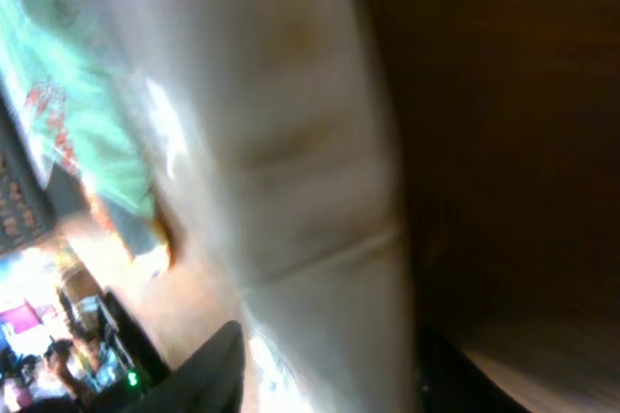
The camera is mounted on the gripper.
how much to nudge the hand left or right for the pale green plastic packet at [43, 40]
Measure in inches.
Close to 4.2 inches to the left.
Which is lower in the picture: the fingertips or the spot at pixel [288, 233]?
In the picture, the fingertips appear lower than the spot at pixel [288, 233].
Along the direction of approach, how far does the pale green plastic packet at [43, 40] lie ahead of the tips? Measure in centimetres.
Around 8.3 centimetres forward.
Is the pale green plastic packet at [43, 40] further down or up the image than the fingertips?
In the image, the pale green plastic packet at [43, 40] appears further up.
